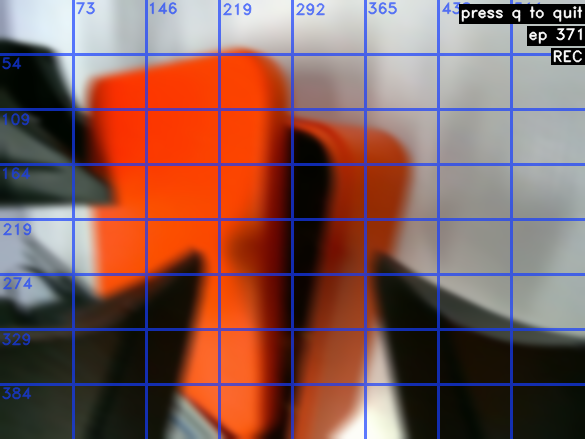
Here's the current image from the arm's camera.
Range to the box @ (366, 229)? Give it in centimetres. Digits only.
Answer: 15.0
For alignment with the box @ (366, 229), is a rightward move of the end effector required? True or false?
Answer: true
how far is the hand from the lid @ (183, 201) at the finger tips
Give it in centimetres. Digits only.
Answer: 6.6
